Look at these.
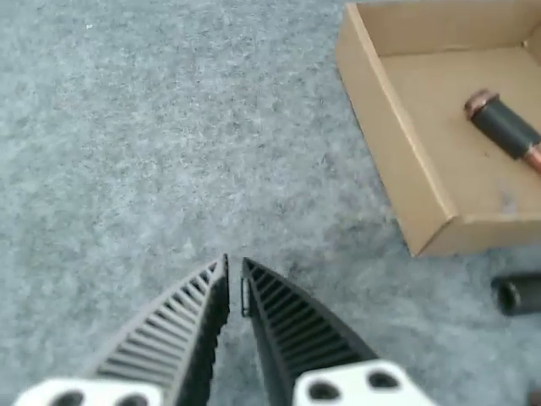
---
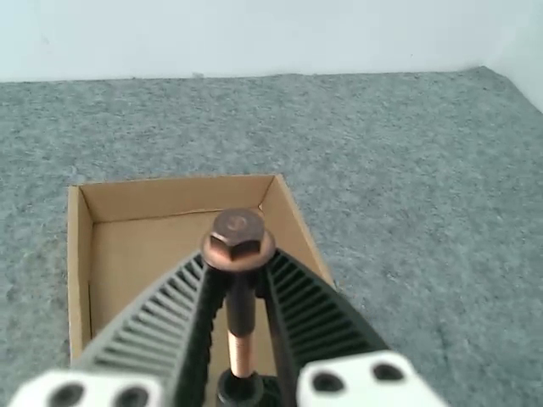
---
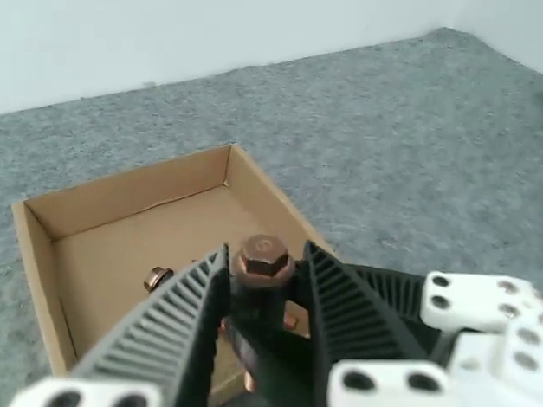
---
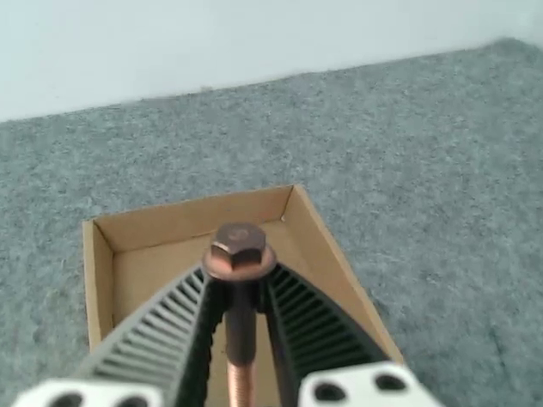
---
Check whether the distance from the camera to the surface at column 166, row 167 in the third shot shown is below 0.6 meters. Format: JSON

{"value": true}

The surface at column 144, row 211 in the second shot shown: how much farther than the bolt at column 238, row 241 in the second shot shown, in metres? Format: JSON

{"value_m": 0.177}

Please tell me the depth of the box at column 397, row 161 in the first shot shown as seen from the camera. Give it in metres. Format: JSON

{"value_m": 0.169}

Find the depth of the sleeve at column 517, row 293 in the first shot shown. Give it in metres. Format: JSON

{"value_m": 0.159}

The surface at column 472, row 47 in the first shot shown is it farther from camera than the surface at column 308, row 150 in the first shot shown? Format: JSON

{"value": true}

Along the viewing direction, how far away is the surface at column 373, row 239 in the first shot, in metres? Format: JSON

{"value_m": 0.175}

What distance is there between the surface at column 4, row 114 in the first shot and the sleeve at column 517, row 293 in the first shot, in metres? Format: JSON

{"value_m": 0.261}

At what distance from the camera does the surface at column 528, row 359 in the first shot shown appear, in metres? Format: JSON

{"value_m": 0.153}

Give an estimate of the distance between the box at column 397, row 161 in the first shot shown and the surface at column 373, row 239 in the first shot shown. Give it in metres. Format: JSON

{"value_m": 0.037}

